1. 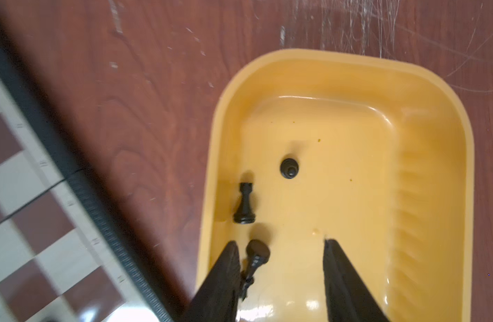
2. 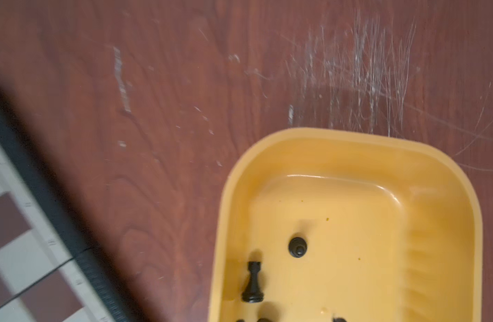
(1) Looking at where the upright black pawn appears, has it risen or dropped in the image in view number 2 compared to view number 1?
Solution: dropped
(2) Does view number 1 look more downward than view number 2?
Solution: yes
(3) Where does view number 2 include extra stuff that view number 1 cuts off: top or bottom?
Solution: top
